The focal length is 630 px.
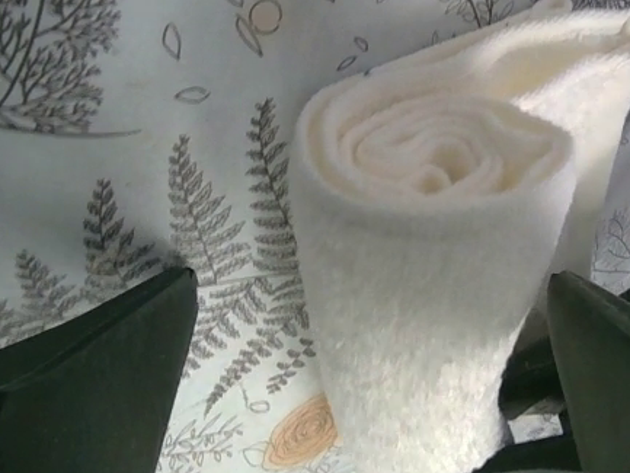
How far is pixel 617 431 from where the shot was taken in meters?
0.10

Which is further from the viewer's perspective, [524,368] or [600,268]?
[600,268]

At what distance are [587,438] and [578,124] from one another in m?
0.10

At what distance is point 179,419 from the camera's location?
0.19 m

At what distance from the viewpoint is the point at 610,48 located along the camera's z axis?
0.17 m

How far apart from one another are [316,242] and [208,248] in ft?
0.09

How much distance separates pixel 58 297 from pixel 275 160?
55mm

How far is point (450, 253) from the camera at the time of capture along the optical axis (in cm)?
13.6

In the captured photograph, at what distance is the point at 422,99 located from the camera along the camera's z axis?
0.473 feet

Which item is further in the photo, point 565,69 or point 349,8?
point 565,69

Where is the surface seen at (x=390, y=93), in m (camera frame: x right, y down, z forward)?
(0.018, -0.033, 0.144)

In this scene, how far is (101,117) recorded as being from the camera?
4.71 inches

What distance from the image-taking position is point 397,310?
0.15m

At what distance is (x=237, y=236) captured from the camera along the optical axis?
156 millimetres

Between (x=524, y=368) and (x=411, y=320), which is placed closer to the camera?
(x=411, y=320)

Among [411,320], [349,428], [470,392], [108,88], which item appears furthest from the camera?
[349,428]

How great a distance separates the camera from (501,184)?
0.435ft

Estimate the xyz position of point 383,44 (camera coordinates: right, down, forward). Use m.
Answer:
(0.016, -0.045, 0.143)

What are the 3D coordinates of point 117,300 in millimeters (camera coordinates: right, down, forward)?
(-37, 12, 123)

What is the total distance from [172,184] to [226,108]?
0.066 ft

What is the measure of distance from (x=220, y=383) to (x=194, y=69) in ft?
0.33

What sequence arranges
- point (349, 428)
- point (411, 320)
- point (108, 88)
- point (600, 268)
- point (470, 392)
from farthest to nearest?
point (600, 268), point (349, 428), point (470, 392), point (411, 320), point (108, 88)
